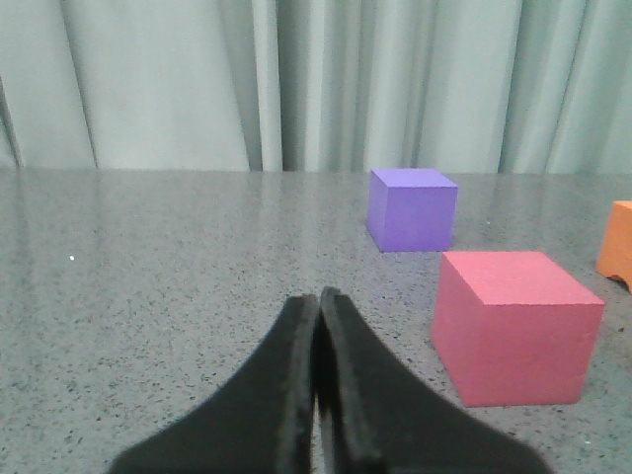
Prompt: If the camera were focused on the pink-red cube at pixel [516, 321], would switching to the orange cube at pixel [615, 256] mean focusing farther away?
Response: Yes

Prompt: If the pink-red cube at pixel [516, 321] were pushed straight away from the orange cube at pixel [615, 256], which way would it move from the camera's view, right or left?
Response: Left

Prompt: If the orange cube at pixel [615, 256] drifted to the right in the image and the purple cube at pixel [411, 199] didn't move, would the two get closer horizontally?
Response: No

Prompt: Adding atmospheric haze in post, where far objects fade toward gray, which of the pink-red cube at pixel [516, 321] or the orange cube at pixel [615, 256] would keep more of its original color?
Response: The pink-red cube

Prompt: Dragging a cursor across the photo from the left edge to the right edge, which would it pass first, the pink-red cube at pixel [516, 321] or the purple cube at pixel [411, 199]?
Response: The purple cube

